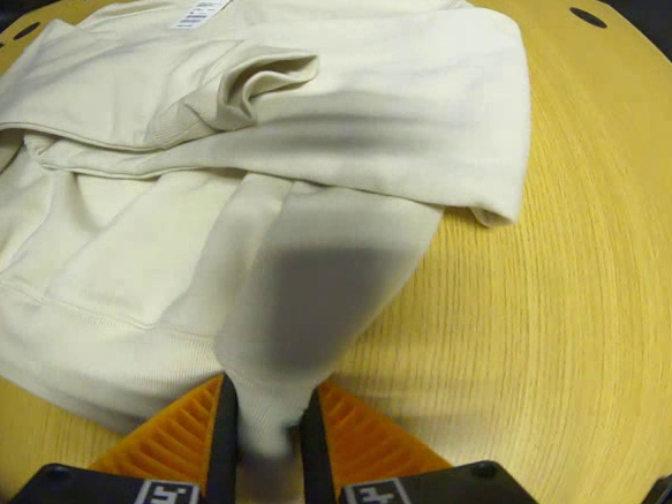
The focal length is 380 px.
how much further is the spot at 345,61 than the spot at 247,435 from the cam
90mm

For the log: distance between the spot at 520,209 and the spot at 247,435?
177mm

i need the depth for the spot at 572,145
206mm

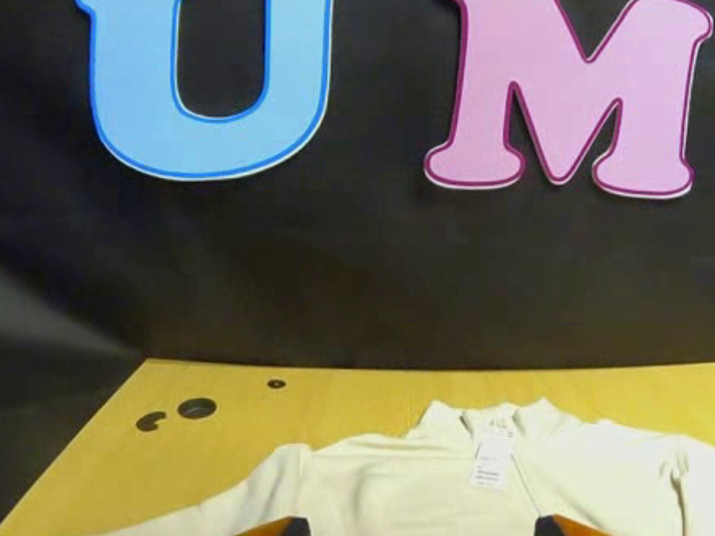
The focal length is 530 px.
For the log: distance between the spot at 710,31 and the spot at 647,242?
336mm

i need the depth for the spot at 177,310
723mm

